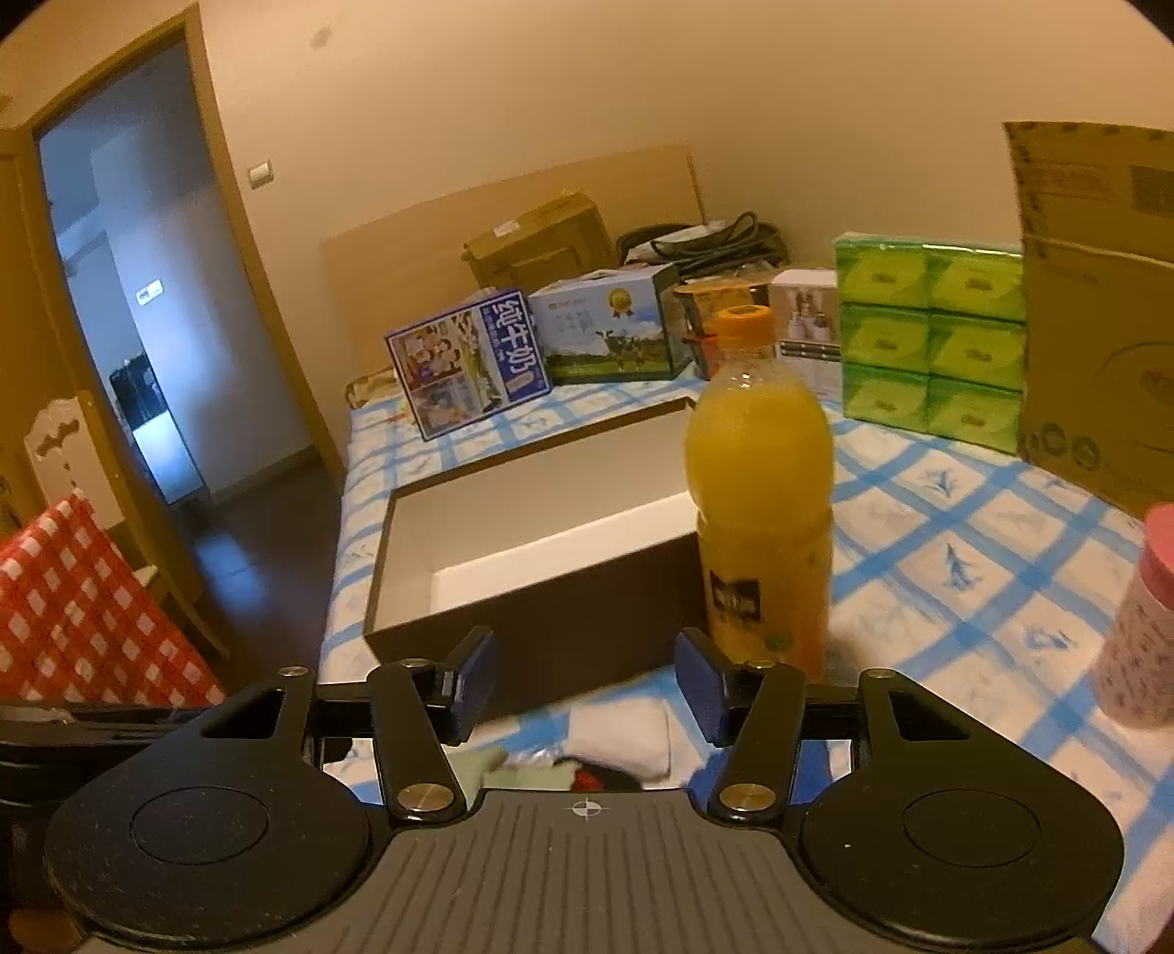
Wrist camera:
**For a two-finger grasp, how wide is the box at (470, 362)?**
Around 0.275 m across.

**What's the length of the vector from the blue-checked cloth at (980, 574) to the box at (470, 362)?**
Around 0.916 m, point to point.

